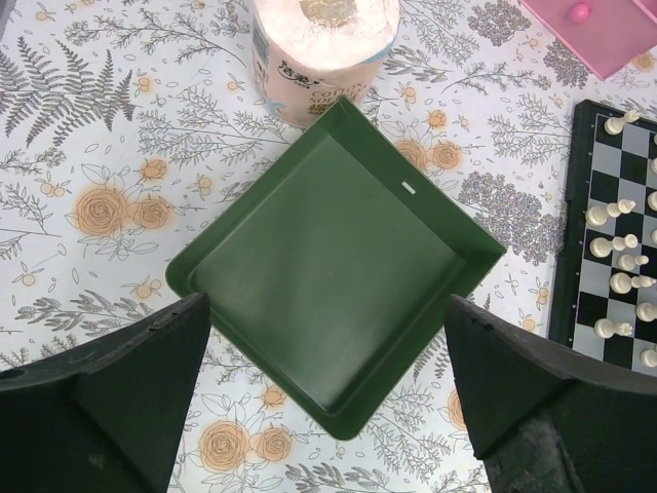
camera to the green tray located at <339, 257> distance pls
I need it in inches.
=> 14.2 inches
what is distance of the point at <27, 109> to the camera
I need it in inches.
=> 13.4 inches
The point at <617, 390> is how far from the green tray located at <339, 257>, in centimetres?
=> 30.3 centimetres
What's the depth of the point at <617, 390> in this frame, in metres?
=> 0.060 metres
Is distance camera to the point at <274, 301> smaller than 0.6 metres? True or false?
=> true
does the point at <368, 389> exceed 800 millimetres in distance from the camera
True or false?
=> false
